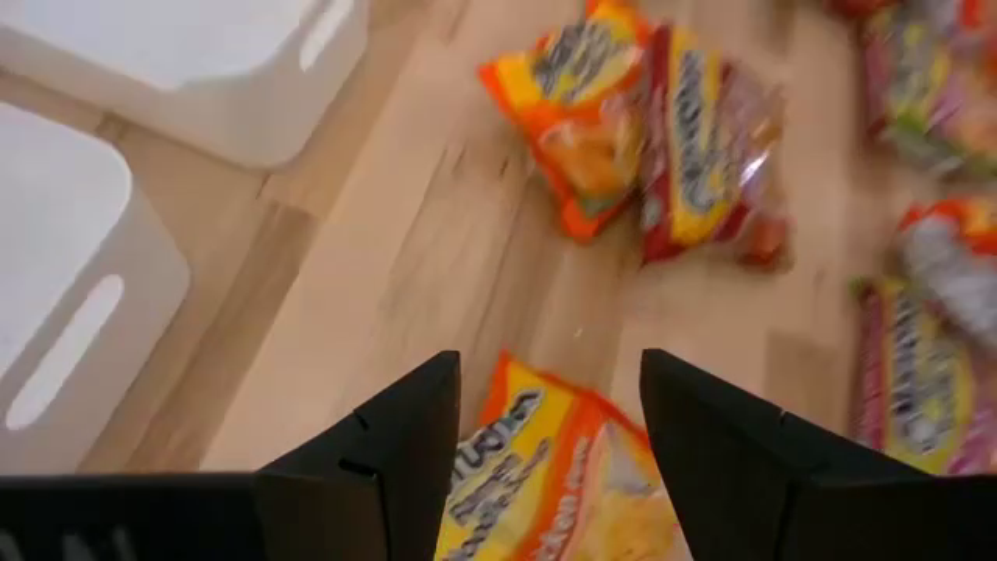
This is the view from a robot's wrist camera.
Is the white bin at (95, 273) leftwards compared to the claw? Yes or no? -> yes
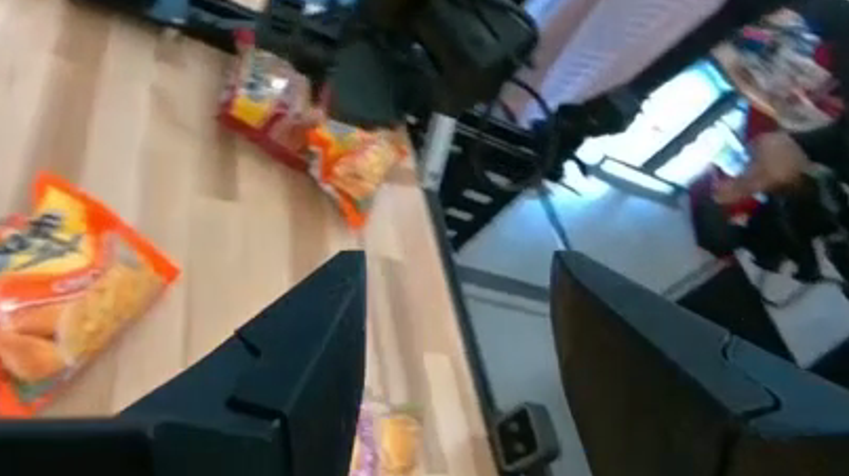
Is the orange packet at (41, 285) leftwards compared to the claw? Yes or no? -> yes
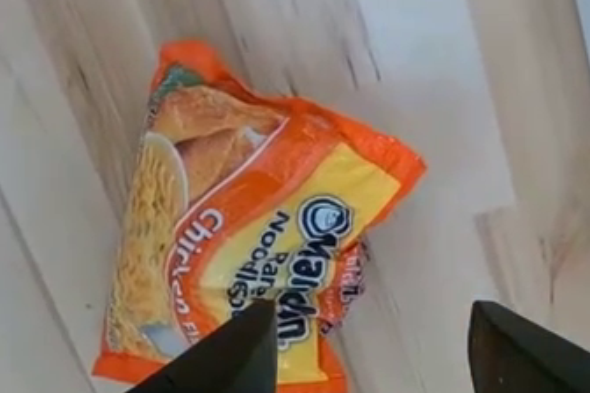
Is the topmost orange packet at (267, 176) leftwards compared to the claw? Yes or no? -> yes
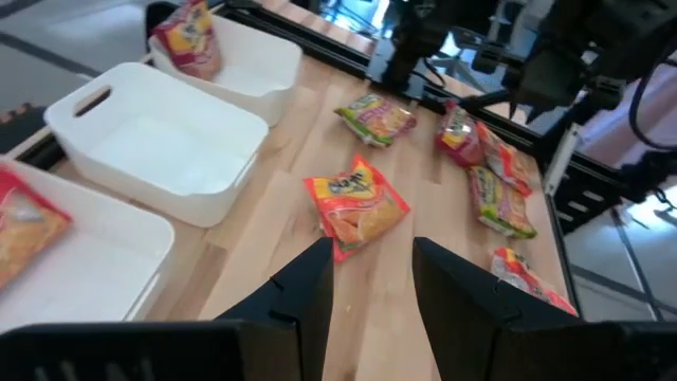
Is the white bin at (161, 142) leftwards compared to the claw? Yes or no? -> yes
